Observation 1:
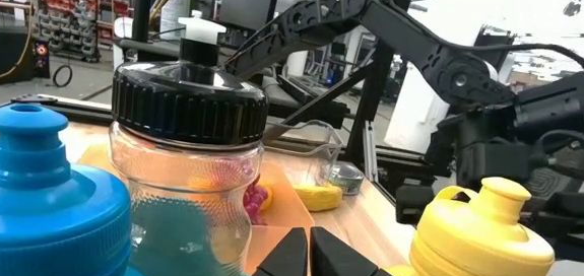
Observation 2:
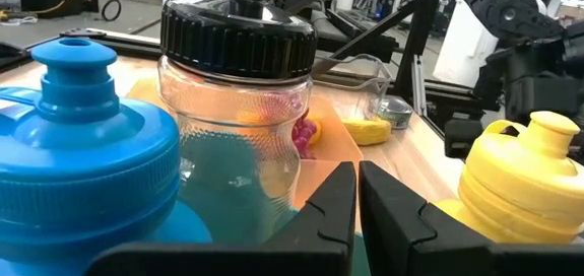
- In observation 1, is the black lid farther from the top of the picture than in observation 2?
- yes
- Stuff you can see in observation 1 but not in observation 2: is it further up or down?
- up
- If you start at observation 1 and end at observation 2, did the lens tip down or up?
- down
